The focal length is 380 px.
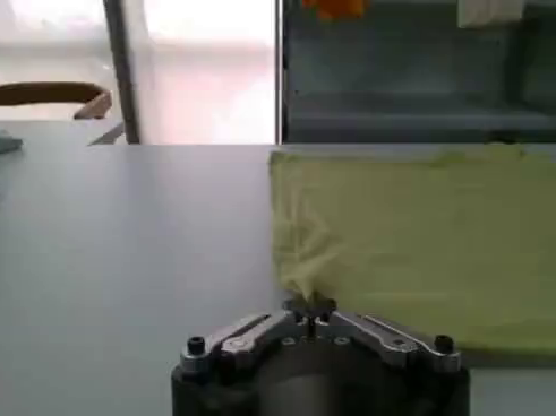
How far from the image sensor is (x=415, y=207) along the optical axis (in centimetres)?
42.5

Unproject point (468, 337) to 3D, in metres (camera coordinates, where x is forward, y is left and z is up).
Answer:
(0.240, -0.125, -0.085)

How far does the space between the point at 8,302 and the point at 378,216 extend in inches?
13.34

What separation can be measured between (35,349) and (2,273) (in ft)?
0.37

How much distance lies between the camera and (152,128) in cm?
178.5

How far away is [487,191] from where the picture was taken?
467 millimetres

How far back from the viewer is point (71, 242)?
35.4 centimetres

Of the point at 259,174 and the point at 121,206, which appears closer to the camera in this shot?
the point at 121,206

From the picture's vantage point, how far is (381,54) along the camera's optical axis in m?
1.44

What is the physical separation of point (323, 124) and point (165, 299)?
97.0cm

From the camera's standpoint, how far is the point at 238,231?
1.228 feet

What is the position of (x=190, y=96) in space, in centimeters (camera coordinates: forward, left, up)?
(172.2, 39.8, 51.0)

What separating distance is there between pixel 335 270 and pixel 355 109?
1045 millimetres

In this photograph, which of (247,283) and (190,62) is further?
(190,62)

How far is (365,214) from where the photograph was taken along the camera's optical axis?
1.332 ft

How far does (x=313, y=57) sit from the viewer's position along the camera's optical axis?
1.44m

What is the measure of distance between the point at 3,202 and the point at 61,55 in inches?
60.23

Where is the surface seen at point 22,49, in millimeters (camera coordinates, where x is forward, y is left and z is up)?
(1650, 1117, 694)

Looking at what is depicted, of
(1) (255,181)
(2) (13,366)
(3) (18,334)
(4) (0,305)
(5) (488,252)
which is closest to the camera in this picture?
(2) (13,366)

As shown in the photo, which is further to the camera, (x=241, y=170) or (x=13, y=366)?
(x=241, y=170)

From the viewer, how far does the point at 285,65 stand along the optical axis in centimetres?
101.0

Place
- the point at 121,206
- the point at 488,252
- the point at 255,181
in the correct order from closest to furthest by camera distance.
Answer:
the point at 488,252 < the point at 121,206 < the point at 255,181

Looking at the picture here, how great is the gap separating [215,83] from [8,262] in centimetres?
150.0
